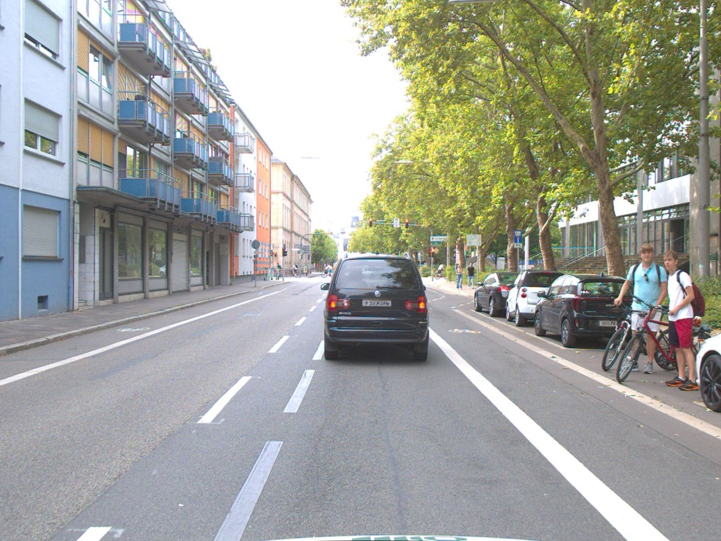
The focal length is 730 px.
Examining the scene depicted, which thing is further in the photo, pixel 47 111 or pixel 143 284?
pixel 143 284

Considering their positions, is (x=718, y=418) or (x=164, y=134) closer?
(x=718, y=418)

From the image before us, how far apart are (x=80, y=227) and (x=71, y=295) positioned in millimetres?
3048

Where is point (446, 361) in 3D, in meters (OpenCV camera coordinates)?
(1.44, 1.45, 12.09)

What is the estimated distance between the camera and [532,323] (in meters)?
21.4

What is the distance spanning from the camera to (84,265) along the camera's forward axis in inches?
986

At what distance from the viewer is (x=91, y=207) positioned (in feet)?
82.2

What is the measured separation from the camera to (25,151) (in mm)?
19748

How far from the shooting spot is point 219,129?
43.6m

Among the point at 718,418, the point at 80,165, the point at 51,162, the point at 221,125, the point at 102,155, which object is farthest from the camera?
the point at 221,125

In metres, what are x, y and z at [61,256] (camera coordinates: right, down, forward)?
(-9.12, -0.41, 22.28)

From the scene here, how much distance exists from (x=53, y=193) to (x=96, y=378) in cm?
1258

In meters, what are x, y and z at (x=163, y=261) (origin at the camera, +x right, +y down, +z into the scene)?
(-9.50, -0.40, 35.24)

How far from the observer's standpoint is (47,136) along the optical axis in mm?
21372

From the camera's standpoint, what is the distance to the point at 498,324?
2046cm

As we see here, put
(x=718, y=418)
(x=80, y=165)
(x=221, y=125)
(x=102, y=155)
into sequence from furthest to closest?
(x=221, y=125) > (x=102, y=155) > (x=80, y=165) > (x=718, y=418)

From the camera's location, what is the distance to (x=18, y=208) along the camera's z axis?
19.5 m

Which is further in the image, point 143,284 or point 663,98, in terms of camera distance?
point 143,284

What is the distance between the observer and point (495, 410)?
26.2ft

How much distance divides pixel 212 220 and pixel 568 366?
2896 centimetres

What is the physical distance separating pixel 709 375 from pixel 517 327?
11003mm

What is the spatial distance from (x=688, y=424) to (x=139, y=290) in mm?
26228

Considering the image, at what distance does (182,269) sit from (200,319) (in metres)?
16.3
